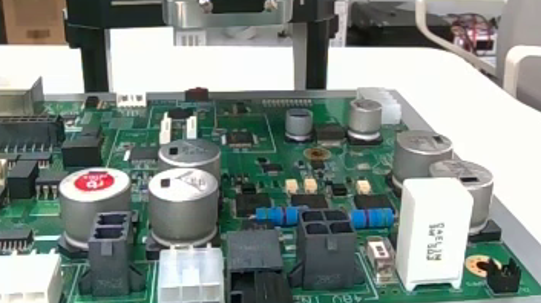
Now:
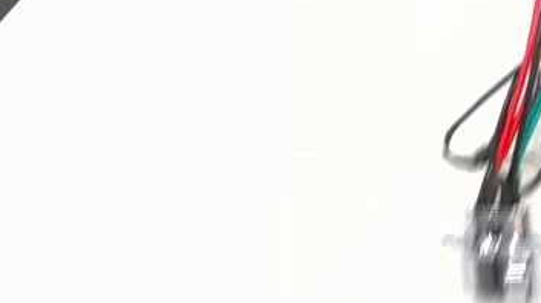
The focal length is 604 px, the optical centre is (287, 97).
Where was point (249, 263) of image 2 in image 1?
out of view
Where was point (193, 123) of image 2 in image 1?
out of view
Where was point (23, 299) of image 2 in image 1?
out of view
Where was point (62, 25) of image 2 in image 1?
out of view
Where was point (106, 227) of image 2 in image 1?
out of view
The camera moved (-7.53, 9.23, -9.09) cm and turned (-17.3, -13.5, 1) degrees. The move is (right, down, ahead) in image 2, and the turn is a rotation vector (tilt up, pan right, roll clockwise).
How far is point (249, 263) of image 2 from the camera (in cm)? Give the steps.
In image 1: out of view, so can't triangulate
Depth by eye ≈ 29.4 cm
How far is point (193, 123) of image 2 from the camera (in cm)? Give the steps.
In image 1: out of view, so can't triangulate
Depth by eye ≈ 38.2 cm
